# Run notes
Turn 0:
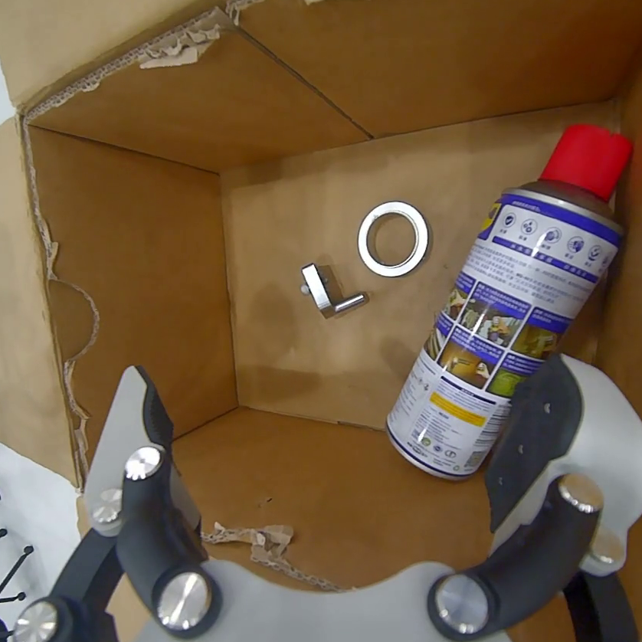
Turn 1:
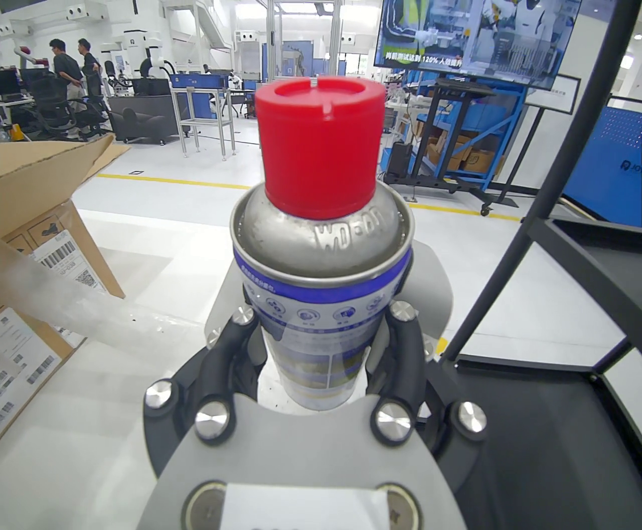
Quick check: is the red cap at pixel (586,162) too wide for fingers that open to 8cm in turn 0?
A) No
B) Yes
A) No

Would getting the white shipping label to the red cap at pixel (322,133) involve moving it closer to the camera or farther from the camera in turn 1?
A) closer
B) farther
A) closer

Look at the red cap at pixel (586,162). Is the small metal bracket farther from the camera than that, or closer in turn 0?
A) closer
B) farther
B) farther

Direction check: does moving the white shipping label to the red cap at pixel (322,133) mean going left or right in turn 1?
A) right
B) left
A) right

